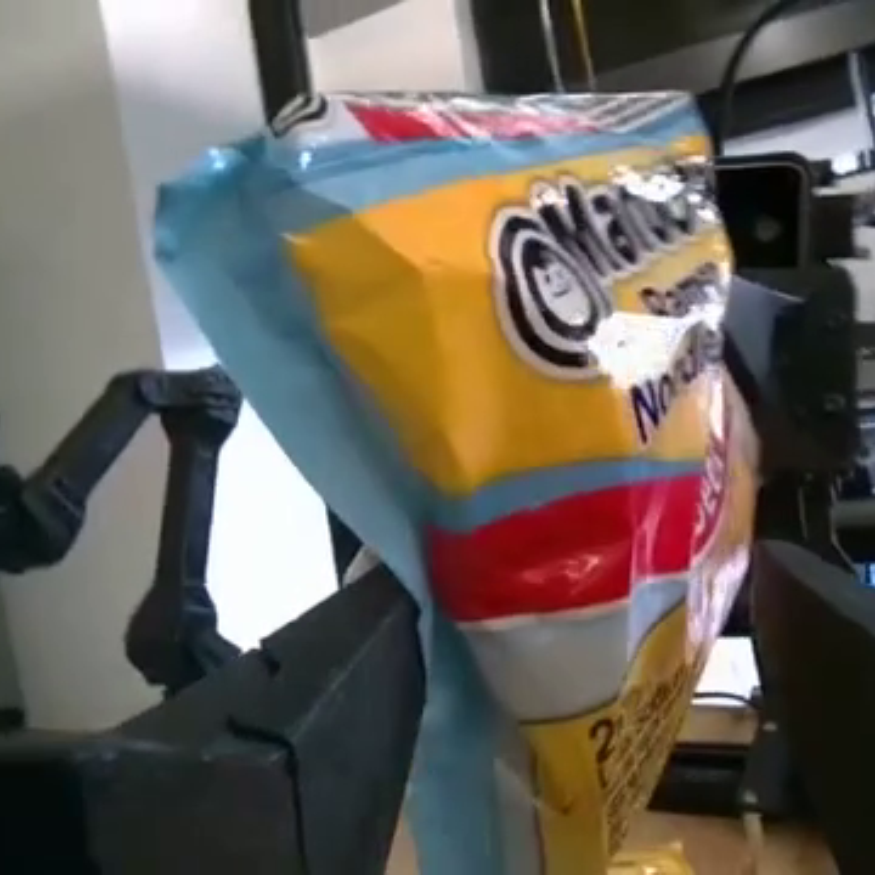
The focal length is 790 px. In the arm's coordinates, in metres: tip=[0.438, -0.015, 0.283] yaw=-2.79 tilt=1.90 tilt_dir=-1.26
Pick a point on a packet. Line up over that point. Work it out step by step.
Packet: at (511, 365)
Going straight down, the gripper lands at: (614, 692)
Error right in the image ~ -0.008 m
Error up in the image ~ -0.017 m, ignoring height (the point only appears above the landing spot because of the viewpoint)
Image right, in the arm's axes = (cos(yaw), sin(yaw)) = (cos(-2.79), sin(-2.79)) = (-0.939, -0.344)
Image up, in the arm's axes = (-sin(yaw), cos(yaw)) = (0.344, -0.939)
Move = error right * image right + error up * image up = -0.008 * (-0.939, -0.344) + (-0.017) * (0.344, -0.939) = (0.002, 0.019) m
Goal = tip + move = (0.438, -0.015) + (0.002, 0.019) = (0.440, 0.004) m
Length of the move = sqrt(0.002**2 + 0.019**2) = 0.019 m
Lined up before the move (within 0.02 m)? 0.019 < 0.02, so yes
